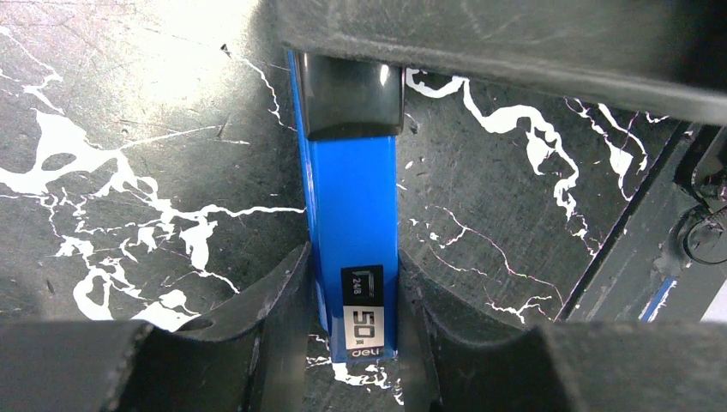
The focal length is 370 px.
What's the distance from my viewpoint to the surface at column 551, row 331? 3.4 centimetres
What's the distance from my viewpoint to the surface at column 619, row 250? 22.3 centimetres
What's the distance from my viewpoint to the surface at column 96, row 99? 11.7 centimetres
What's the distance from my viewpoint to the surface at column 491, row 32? 7.1 centimetres
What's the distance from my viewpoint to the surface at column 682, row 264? 24.9 centimetres
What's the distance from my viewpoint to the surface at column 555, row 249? 20.3 centimetres
